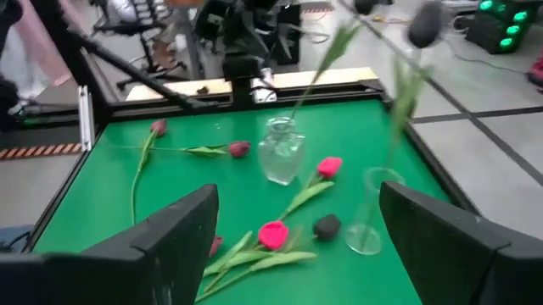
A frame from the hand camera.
What's the approach-axis offset to the near-black artificial tulip at pixel (427, 24) from the fingertips? Answer in centimeters. No need to be exact. Answer in JSON.
Answer: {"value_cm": 20}
Lateral shift needed to align the end effector with the stem at pixel (243, 274)? Answer in centimeters. No need to be exact. Answer in JSON. Count right as positive.
Answer: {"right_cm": -5}
Determine the vertical component, in the gripper camera image, of the near-black artificial tulip at pixel (427, 24)'s offset from the gripper's pointing line. Answer in centimeters. No need to be exact. Answer in JSON. Positive means up.
Answer: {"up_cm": 8}
The near-black artificial tulip at pixel (427, 24), relative to the gripper: left side or right side? Answer in JSON.
Answer: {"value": "right"}
How deep is the stem at pixel (243, 274) relative to the fingertips, in the gripper's pointing direction? Answer in centimeters. No need to be exact. Answer in JSON.
Answer: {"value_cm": 22}
Tool tip moves 20 centimetres along its heading. Still short of the slim vase at pixel (282, 144) afterwards? Answer in JSON.
Answer: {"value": true}
